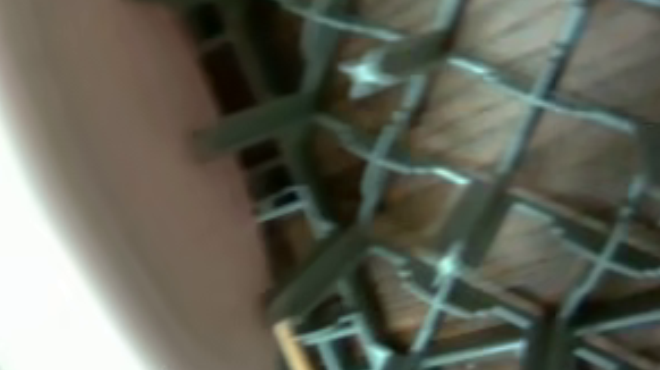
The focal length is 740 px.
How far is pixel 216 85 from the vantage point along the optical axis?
0.29m

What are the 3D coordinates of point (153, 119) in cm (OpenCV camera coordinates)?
(-4.9, -1.8, 19.9)

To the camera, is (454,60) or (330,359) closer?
(454,60)

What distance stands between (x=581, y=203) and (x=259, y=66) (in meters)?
0.12

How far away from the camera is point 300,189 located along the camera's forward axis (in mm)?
285

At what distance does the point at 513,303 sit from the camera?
0.28 meters

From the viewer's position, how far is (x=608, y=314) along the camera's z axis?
0.26 metres

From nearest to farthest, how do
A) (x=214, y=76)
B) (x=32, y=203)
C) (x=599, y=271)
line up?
(x=32, y=203) < (x=599, y=271) < (x=214, y=76)

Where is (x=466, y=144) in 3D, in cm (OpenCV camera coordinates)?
(4.6, -1.5, 27.1)

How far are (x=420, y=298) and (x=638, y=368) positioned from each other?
0.07 meters

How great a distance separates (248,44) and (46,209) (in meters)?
0.14

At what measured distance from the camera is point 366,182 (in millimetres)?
282

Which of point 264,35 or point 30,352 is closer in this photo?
point 30,352

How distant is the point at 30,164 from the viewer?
0.510 feet

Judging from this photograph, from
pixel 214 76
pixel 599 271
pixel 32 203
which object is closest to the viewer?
pixel 32 203

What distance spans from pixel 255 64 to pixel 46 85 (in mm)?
125

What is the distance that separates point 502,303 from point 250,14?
0.14m

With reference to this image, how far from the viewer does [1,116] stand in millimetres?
153

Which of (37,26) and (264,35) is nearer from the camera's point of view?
(37,26)

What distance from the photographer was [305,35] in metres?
0.27

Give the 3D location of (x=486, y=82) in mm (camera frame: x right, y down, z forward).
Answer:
(52, -35, 264)

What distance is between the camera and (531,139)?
0.26 m

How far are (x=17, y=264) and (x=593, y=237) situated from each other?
0.18m
